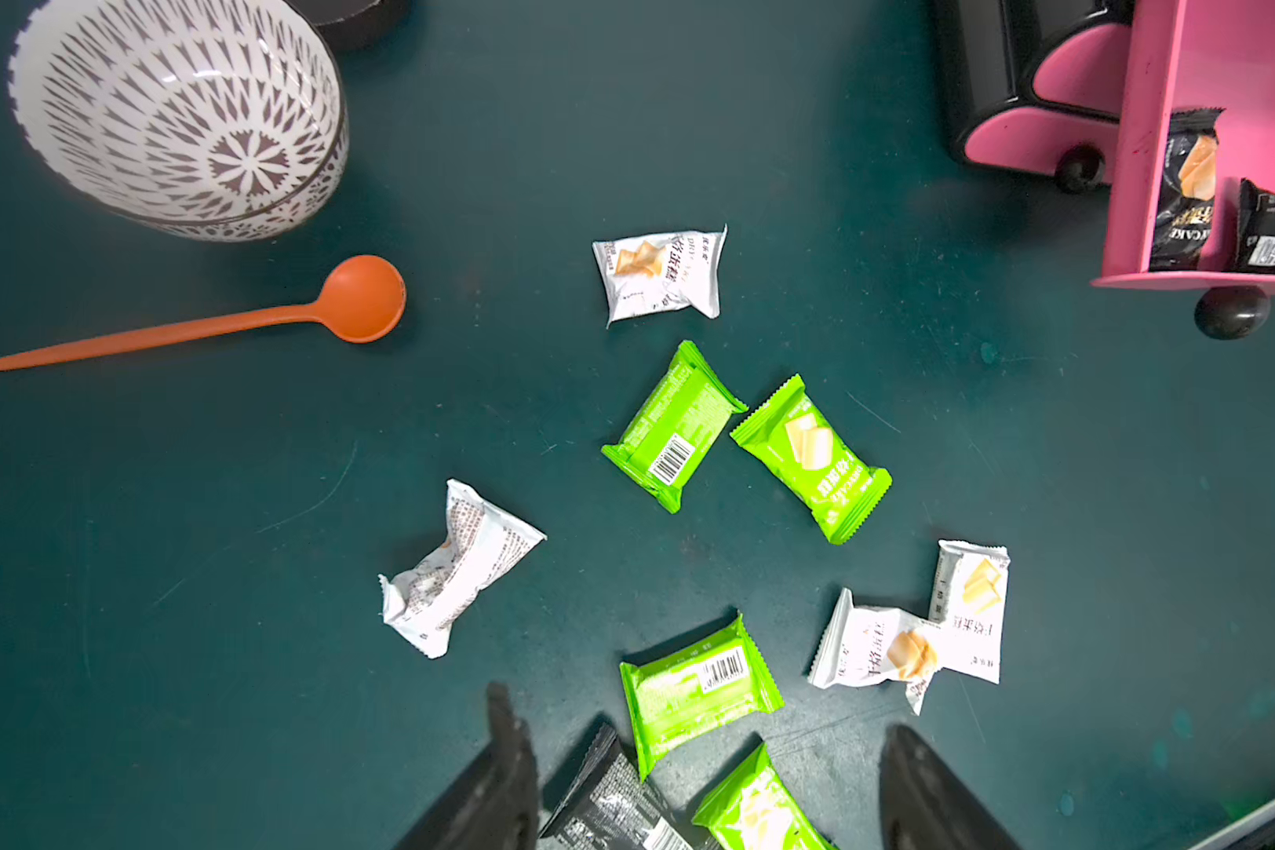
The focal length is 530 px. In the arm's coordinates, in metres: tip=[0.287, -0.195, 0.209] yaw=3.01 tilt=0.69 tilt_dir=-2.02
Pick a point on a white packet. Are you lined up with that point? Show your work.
White packet: at (491, 538)
Where the gripper would land, going straight down: (616, 625)
Error right in the picture ≈ -0.063 m
Error up in the picture ≈ 0.042 m
Picture right, in the arm's axes = (cos(yaw), sin(yaw)) = (cos(3.01), sin(3.01)) = (-0.991, 0.131)
Picture up, in the arm's axes = (-sin(yaw), cos(yaw)) = (-0.131, -0.991)
Move = error right × picture right + error up × picture up = -0.063 × (-0.991, 0.131) + 0.042 × (-0.131, -0.991) = (0.057, -0.050) m
Target = tip + move = (0.287, -0.195) + (0.057, -0.050) = (0.344, -0.245) m
Length of the move = √(0.057² + (-0.050)²) = 0.076 m
Lined up (within 0.02 m)? 0.076 ≥ 0.02, so no
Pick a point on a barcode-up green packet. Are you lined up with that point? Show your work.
Barcode-up green packet: at (711, 684)
Where the gripper would land, going straight down: (616, 625)
Error right in the picture ≈ 0.048 m
Error up in the picture ≈ -0.028 m
Picture right, in the arm's axes = (cos(yaw), sin(yaw)) = (cos(3.01), sin(3.01)) = (-0.991, 0.131)
Picture up, in the arm's axes = (-sin(yaw), cos(yaw)) = (-0.131, -0.991)
Move = error right × picture right + error up × picture up = 0.048 × (-0.991, 0.131) + (-0.028) × (-0.131, -0.991) = (-0.044, 0.034) m
Target = tip + move = (0.287, -0.195) + (-0.044, 0.034) = (0.243, -0.161) m
Length of the move = √((-0.044)² + 0.034²) = 0.056 m
Lined up (within 0.02 m)? 0.056 ≥ 0.02, so no
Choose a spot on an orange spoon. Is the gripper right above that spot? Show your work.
Orange spoon: at (360, 305)
Where the gripper would land, going straight down: (616, 625)
Error right in the picture ≈ -0.133 m
Error up in the picture ≈ 0.149 m
Picture right, in the arm's axes = (cos(yaw), sin(yaw)) = (cos(3.01), sin(3.01)) = (-0.991, 0.131)
Picture up, in the arm's axes = (-sin(yaw), cos(yaw)) = (-0.131, -0.991)
Move = error right × picture right + error up × picture up = -0.133 × (-0.991, 0.131) + 0.149 × (-0.131, -0.991) = (0.112, -0.165) m
Target = tip + move = (0.287, -0.195) + (0.112, -0.165) = (0.399, -0.360) m
Length of the move = √(0.112² + (-0.165)²) = 0.199 m
Lined up (within 0.02 m)? 0.199 ≥ 0.02, so no
